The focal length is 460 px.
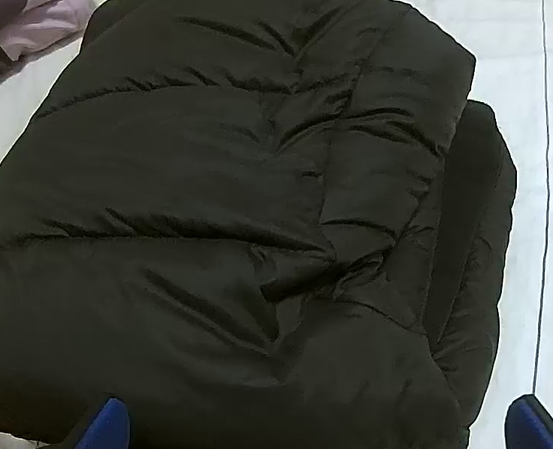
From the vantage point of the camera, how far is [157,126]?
0.461ft

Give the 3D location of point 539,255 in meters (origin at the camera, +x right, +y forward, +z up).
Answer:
(0.128, 0.200, -0.013)

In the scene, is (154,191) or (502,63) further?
(502,63)

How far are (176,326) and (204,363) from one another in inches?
0.46

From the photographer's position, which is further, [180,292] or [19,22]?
[19,22]

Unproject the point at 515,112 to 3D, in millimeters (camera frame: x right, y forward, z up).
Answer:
(163, 282, 81)

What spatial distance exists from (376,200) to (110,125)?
88mm

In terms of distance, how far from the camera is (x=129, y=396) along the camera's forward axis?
0.353 feet

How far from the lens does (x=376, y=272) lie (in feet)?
0.437

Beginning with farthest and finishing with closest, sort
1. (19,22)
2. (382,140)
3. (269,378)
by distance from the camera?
(19,22) → (382,140) → (269,378)

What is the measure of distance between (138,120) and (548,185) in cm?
21.9

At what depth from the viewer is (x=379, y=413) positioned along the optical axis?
10.8cm

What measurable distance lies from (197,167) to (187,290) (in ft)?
0.124

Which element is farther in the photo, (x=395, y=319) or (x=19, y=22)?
(x=19, y=22)

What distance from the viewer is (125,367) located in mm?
108

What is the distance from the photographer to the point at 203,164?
0.132 meters

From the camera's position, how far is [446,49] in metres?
0.168

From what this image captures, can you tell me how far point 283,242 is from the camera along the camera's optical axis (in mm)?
123

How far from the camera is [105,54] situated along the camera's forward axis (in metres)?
0.164

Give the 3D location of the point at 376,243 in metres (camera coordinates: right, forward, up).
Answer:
(0.029, 0.133, -0.005)

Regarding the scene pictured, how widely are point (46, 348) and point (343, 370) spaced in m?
0.079

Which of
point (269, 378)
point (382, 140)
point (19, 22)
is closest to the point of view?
point (269, 378)

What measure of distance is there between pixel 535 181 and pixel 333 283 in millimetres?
176
